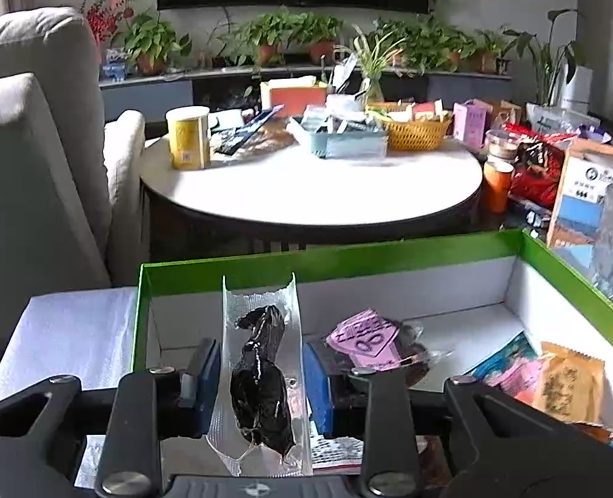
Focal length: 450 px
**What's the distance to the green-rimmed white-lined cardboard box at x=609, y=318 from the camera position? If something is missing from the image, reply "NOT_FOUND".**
23.8 cm

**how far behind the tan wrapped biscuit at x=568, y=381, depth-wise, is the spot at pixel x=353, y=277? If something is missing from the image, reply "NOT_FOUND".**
6.8 cm

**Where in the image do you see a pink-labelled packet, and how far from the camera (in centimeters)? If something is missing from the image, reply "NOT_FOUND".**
x=370, y=338, 25.5 cm

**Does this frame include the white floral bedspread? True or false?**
false

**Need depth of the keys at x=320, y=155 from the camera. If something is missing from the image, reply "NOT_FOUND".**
NOT_FOUND

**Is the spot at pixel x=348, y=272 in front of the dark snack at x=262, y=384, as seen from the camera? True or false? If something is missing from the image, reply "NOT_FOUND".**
false

